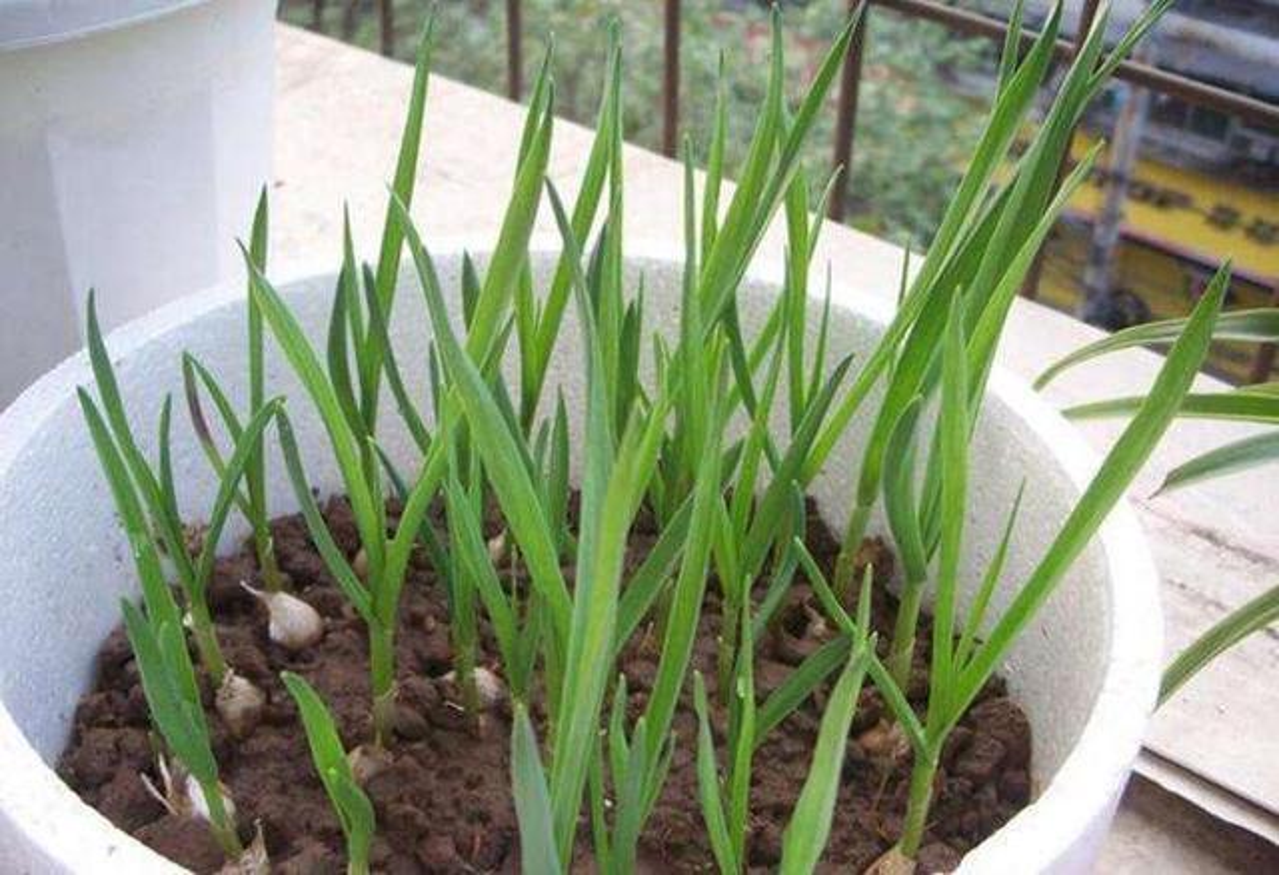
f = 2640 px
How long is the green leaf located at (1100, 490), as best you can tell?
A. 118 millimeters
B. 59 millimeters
A

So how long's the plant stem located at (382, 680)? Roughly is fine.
31 millimeters

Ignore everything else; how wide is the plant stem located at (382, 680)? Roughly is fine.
6 millimeters

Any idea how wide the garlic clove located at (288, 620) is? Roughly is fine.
13 millimeters

